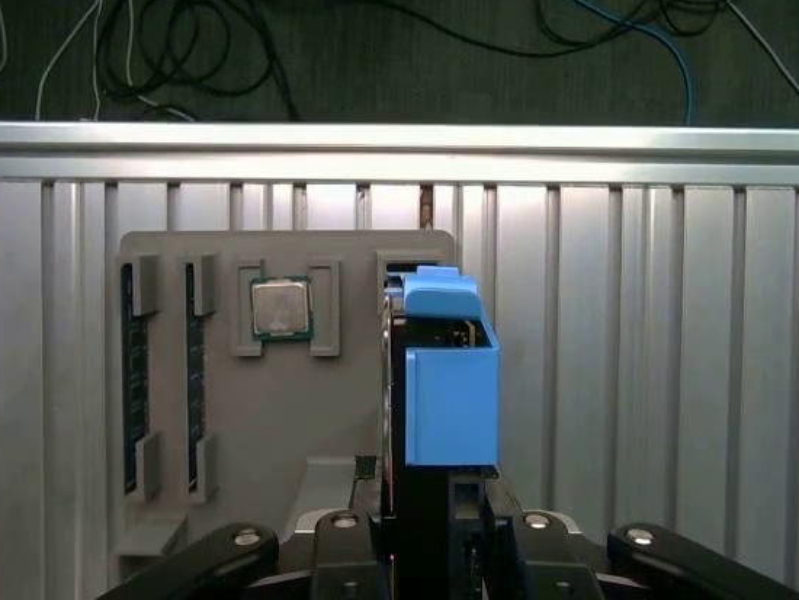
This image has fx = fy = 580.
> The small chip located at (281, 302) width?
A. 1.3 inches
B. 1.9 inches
A
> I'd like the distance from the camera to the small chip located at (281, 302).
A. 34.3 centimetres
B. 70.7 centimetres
A
